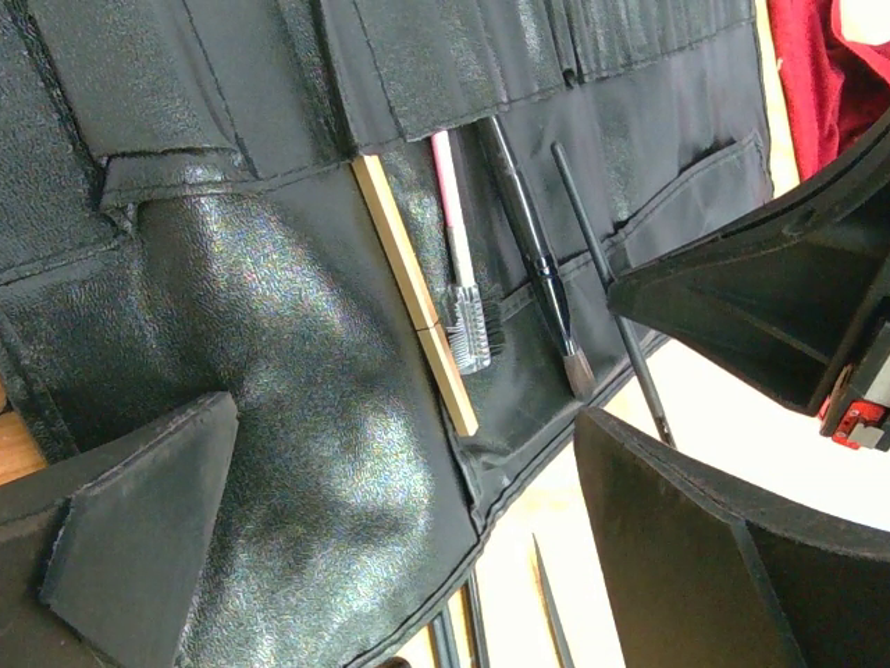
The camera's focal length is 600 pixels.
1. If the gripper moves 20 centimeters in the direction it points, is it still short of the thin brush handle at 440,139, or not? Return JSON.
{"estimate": false}
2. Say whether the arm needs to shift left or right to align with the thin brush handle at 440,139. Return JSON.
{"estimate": "right"}
